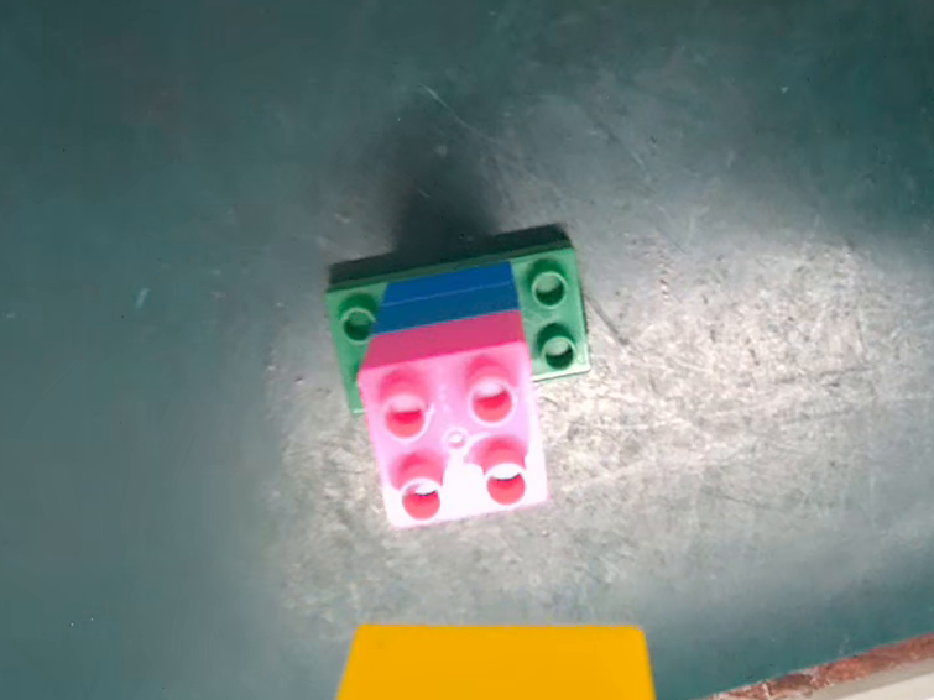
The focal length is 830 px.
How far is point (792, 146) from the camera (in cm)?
20.7
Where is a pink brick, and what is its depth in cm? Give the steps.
Position in the image: (447, 380)
Endpoints: (436, 324), (470, 515)
Size in the image = √((470 - 436)² + (515 - 324)²) = 194 px
Actual size ≈ 4.8 cm
Distance = focal length × actual size / size in the image = 830 × 4.8 / 194 = 20.5 cm
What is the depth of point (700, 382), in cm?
22.4
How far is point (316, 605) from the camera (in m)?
0.241
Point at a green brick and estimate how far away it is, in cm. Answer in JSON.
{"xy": [546, 267], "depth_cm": 20.3}
